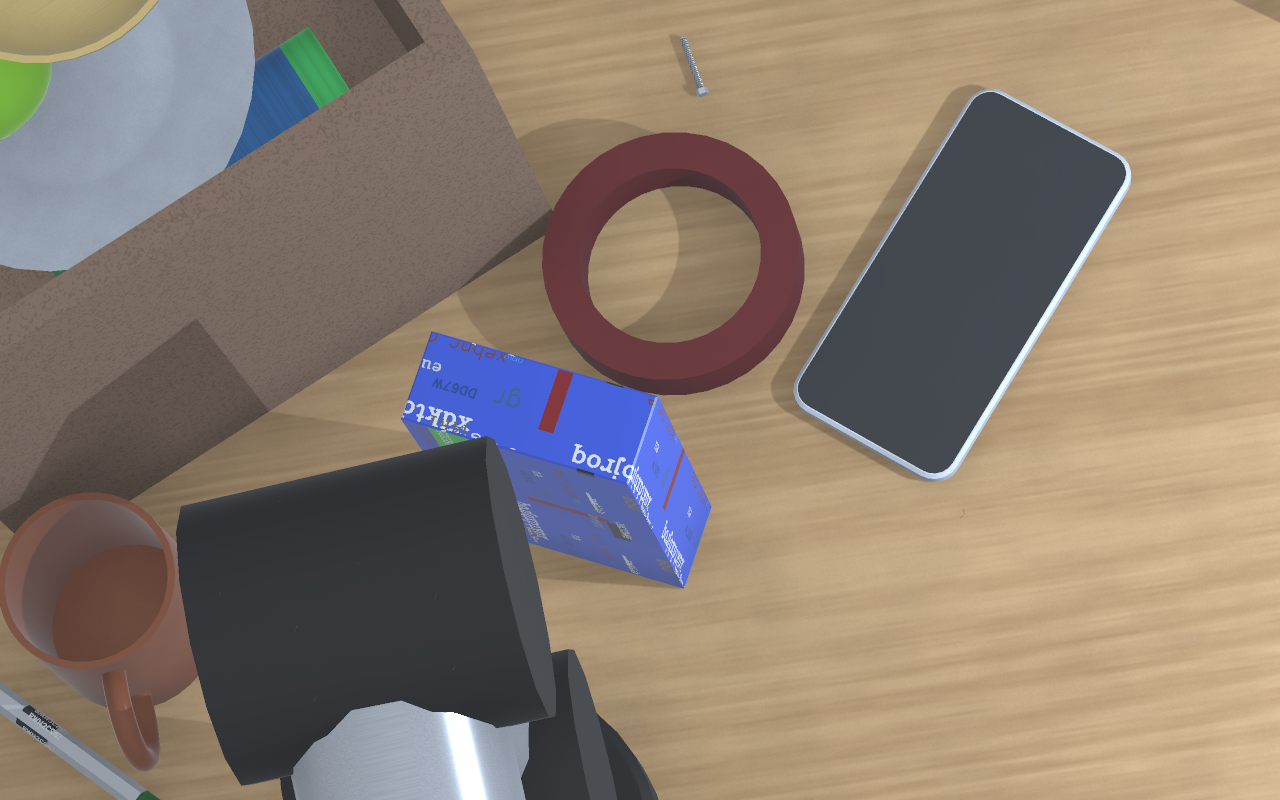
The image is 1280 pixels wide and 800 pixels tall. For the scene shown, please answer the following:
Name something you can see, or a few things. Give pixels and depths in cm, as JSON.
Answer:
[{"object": "box", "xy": [569, 455], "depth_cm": 180.9}, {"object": "phone", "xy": [962, 285], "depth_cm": 197.8}]

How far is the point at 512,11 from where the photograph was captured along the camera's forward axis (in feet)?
6.712

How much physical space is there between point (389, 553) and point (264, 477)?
331mm

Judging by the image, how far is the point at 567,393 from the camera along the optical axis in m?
1.816

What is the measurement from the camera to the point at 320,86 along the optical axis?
1.998m

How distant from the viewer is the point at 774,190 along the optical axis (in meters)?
1.983

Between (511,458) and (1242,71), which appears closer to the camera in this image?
(511,458)

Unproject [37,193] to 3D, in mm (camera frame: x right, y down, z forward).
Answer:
(-249, -85, 1968)

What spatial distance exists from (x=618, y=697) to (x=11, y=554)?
25.4 centimetres

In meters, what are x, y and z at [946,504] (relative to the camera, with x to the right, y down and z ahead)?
(0.126, 0.043, 1.962)

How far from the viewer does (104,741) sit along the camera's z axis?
1983 mm

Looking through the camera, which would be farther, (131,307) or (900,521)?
(900,521)

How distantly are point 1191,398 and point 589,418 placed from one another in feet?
0.943

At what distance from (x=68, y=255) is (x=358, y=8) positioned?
0.185 m

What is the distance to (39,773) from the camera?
6.506ft

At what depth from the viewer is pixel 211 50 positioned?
195.5 cm

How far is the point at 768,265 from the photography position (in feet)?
6.478
